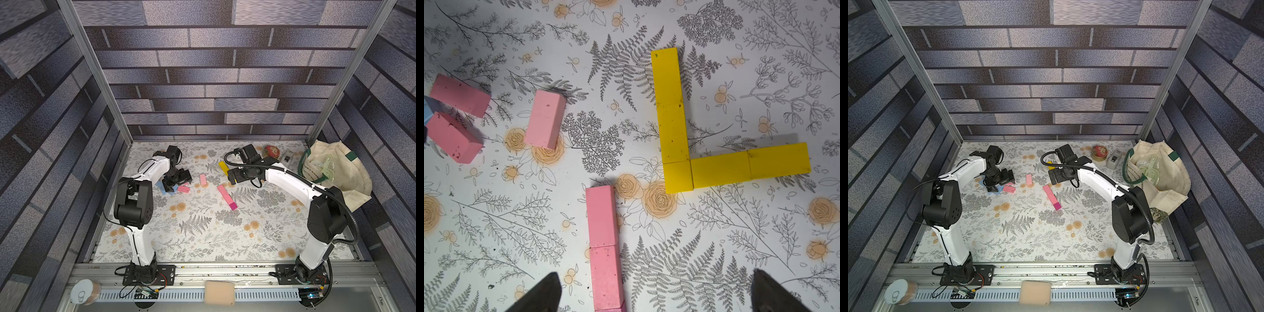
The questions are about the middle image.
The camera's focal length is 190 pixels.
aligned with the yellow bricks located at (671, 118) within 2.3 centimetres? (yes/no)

no

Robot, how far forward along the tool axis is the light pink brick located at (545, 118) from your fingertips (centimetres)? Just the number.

16.3

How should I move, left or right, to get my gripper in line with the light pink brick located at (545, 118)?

left

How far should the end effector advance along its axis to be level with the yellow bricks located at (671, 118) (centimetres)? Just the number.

15.4

